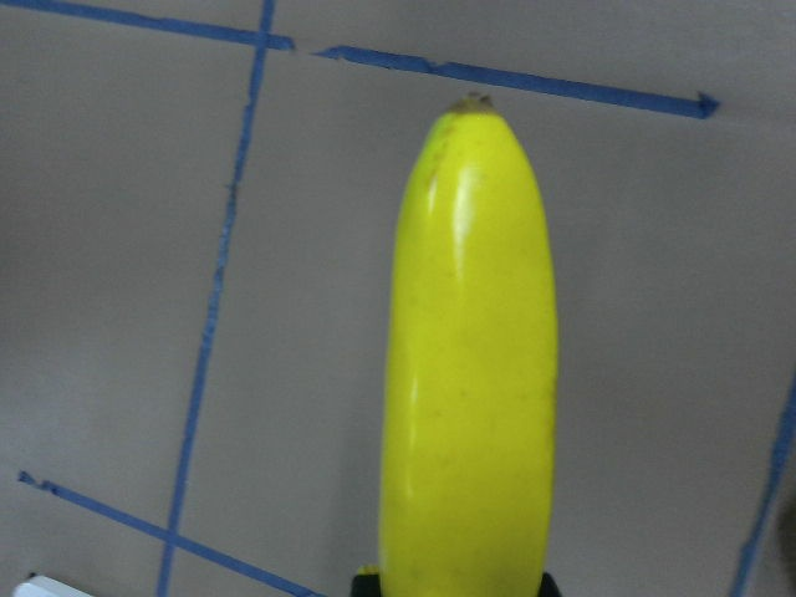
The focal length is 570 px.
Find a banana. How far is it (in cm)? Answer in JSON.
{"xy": [468, 448], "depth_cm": 11.5}
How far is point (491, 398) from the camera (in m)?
0.115
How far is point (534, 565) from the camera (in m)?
0.119
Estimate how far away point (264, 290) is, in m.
0.434
